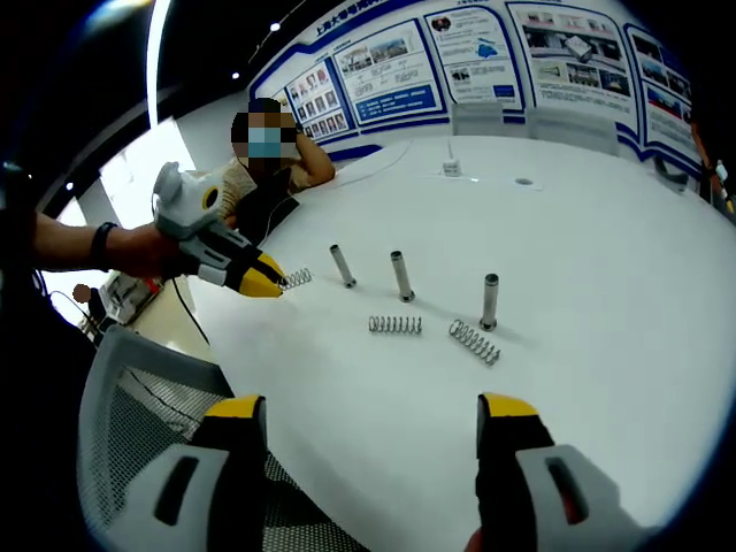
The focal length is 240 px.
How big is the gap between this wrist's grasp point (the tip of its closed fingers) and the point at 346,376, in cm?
9.3

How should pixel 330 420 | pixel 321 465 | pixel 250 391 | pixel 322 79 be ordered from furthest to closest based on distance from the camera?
pixel 322 79
pixel 250 391
pixel 330 420
pixel 321 465

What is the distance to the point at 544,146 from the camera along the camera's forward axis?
0.60m

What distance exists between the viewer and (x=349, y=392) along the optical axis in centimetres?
19.7

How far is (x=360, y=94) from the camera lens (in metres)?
2.15

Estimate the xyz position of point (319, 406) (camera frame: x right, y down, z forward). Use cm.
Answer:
(-4.8, 10.8, 19.3)

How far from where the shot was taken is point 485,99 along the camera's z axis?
1.44m

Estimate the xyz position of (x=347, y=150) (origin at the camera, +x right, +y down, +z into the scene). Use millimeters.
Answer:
(-336, -1837, 2920)

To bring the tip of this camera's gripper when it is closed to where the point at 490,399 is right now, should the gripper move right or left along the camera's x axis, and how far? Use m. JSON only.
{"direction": "right", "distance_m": 0.045}

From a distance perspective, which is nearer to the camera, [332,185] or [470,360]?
[470,360]

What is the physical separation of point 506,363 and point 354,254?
0.26 m

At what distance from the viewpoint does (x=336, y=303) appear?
0.29 meters

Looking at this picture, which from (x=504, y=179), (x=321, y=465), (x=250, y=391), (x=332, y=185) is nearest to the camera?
(x=321, y=465)

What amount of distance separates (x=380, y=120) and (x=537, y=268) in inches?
108.50

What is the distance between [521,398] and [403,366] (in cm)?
10.6

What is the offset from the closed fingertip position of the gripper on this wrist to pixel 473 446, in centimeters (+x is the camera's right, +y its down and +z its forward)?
(6.7, 5.2, 0.7)

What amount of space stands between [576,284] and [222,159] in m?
5.01

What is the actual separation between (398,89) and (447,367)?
8.694ft

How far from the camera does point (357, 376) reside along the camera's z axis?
0.682 feet

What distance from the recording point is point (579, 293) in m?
0.19

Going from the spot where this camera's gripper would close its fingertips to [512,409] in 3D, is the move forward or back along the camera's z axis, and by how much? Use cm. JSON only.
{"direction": "back", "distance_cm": 5.3}

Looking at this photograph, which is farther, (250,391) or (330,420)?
(250,391)

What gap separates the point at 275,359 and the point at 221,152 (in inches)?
191.09

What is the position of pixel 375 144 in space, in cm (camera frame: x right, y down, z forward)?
(3.4, -170.0, 257.4)

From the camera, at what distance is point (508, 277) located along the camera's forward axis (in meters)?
0.24

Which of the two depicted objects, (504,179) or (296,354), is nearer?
(296,354)

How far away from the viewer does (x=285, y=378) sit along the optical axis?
0.742ft
